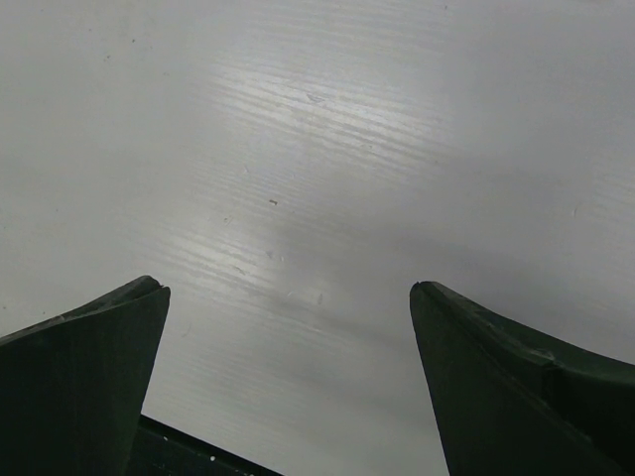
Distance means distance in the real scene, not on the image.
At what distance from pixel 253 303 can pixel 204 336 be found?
1.38 inches

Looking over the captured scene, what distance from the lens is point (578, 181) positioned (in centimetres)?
20.2

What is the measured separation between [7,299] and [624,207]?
1.126 feet

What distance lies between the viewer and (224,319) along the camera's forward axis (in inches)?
9.26

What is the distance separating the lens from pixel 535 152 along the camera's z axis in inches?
8.03

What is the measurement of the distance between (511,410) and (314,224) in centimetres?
15.0

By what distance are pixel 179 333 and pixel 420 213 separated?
0.485 feet

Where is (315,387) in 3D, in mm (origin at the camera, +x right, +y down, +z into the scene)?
(-2, 80, 230)

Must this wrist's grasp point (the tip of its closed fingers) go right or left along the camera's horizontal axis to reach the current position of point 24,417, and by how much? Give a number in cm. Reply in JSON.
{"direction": "left", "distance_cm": 4.0}

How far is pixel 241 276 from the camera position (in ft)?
0.759

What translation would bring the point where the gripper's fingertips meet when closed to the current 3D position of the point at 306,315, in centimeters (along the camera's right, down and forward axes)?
(0.4, 2.4, 7.9)

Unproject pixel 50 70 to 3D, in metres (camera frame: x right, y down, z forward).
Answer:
(-0.156, -0.098, 0.239)

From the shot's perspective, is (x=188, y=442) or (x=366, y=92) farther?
(x=188, y=442)

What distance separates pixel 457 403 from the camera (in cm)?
11.1

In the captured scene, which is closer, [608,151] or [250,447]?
[608,151]

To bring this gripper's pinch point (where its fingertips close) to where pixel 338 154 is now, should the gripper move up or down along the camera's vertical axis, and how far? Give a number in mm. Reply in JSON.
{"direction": "up", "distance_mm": 60}

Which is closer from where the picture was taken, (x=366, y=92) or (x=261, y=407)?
(x=366, y=92)

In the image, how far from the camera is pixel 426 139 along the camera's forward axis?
0.211m

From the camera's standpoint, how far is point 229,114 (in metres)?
0.225

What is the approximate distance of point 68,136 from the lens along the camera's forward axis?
0.789ft

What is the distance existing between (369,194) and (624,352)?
0.140m

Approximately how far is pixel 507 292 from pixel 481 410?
127 millimetres

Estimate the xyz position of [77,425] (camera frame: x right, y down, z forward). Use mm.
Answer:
(-51, 40, 89)

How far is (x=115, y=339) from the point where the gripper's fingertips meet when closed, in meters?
0.060

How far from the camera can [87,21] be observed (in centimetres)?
23.3
